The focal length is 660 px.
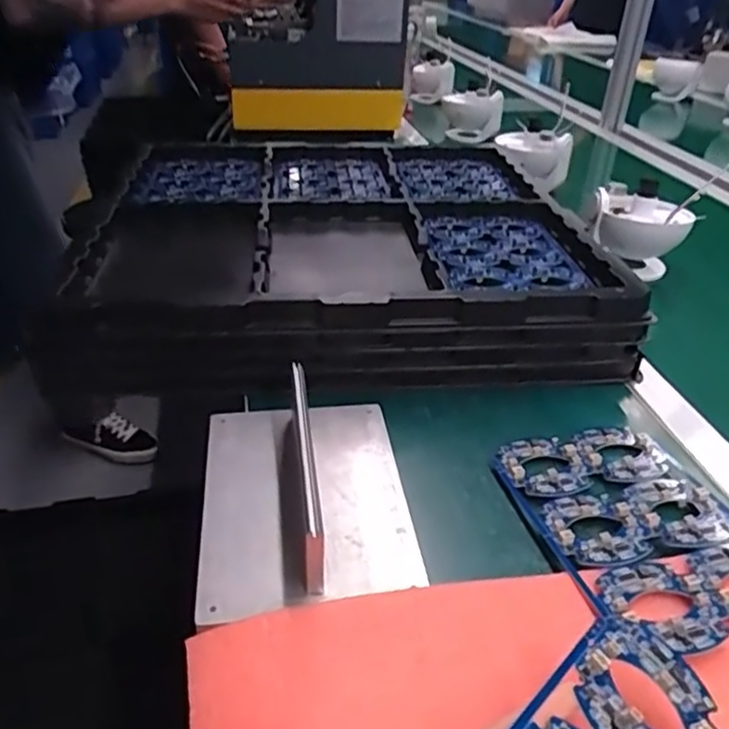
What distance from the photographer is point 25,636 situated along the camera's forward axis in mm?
804

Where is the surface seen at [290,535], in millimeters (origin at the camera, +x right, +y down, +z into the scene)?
(-48, 111, 430)

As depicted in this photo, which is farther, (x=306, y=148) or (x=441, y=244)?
(x=306, y=148)

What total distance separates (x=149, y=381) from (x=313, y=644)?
0.30 metres

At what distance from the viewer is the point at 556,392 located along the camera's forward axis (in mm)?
608

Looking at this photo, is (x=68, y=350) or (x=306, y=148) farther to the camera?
(x=306, y=148)

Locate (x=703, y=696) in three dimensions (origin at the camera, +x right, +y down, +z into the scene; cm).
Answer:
(16.1, 15.8, 31.6)

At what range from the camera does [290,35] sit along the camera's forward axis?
124.0cm

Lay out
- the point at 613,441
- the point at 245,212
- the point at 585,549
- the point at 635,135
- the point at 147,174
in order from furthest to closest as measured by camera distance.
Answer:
the point at 635,135
the point at 147,174
the point at 245,212
the point at 613,441
the point at 585,549

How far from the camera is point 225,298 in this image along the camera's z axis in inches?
21.49

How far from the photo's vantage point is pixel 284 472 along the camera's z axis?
0.48 m

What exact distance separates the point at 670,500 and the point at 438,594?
20.0cm

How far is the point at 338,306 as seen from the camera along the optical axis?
55.1 cm

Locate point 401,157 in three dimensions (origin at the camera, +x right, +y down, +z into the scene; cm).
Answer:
(5.1, -29.1, 93.1)

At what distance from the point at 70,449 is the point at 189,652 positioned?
1338 mm

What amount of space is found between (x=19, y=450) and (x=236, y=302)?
1.30 meters

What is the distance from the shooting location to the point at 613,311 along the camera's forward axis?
57.9cm

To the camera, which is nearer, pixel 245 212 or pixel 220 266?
pixel 220 266

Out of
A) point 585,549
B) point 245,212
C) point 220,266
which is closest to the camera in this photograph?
point 585,549

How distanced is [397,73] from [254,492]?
1031 mm

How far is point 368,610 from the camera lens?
376mm

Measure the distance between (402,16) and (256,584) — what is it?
3.594ft

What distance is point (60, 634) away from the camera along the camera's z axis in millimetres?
813
